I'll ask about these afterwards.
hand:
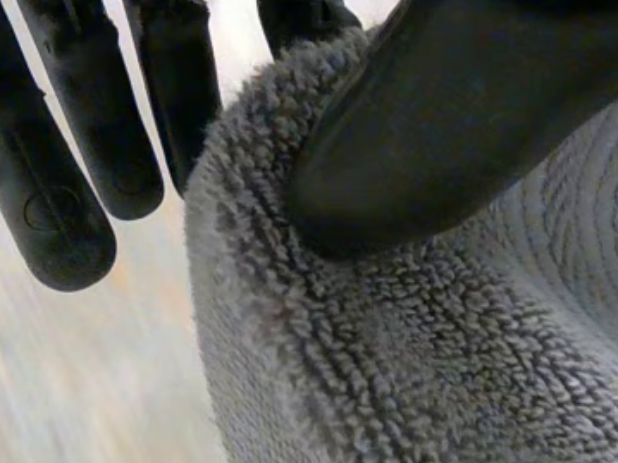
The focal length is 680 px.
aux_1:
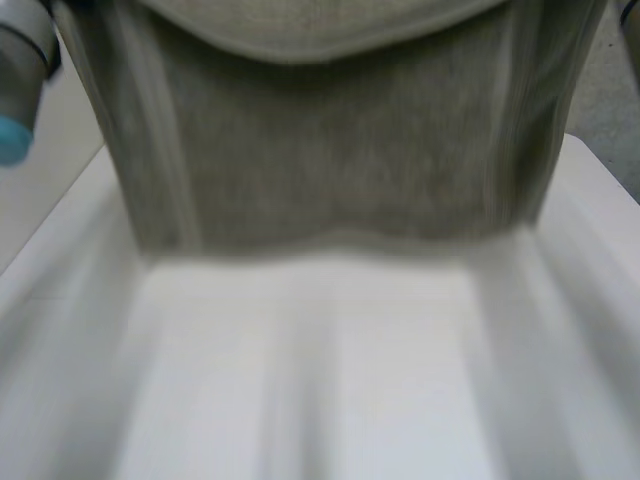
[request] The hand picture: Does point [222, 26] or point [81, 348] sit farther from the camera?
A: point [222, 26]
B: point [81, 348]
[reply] A
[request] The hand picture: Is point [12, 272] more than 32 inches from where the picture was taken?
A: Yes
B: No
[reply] B
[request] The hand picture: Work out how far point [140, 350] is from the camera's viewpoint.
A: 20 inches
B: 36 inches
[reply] A
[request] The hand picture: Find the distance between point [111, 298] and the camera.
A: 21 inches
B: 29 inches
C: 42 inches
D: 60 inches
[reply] A
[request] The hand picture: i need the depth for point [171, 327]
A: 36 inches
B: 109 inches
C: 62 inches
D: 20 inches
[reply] D
